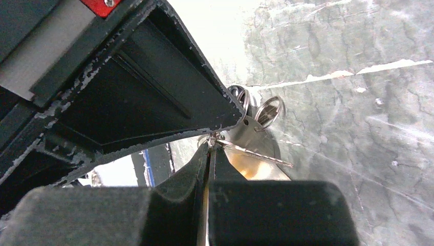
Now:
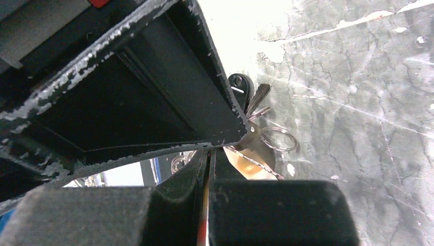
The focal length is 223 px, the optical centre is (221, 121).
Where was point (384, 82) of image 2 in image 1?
[350, 136]
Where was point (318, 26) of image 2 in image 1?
[289, 78]
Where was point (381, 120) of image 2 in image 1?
[350, 170]
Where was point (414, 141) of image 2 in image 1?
[380, 194]
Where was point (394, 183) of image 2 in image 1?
[365, 230]
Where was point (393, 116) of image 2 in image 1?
[360, 168]
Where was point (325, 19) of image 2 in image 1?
[295, 72]
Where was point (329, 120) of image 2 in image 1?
[305, 166]
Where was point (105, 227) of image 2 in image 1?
on the gripper
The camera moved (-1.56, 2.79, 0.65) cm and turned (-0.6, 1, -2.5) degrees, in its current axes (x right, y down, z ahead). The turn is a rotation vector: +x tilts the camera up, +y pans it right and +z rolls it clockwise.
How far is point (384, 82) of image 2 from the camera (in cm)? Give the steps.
In image 1: (350, 136)
Lens distortion: small
Without the rotation = (350, 136) rotated by (0.6, -1, 2.5) degrees = (344, 139)
Shift in y = 139 - 82 = 57 px
Pixels from centre = 139 - 121 = 18 px
Depth = (focal length * move down - pixels from centre * move ahead) / shift = (223 * 2.79 - 18 * 0.65) / 57 = (622.17 - 11.7) / 57 = 610.47 / 57 = 10.7 cm
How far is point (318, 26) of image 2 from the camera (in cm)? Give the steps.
In image 1: (289, 78)
Lens distortion: small
Without the rotation = (289, 78) rotated by (0.6, -1, 2.5) degrees = (287, 79)
Shift in y = 79 - 26 = 53 px
Pixels from centre = 79 - 121 = -42 px
Depth = (focal length * move down - pixels from centre * move ahead) / shift = (223 * 2.79 - (-42) * 0.65) / 53 = (622.17 - (-27.3)) / 53 = 649.47 / 53 = 12.3 cm
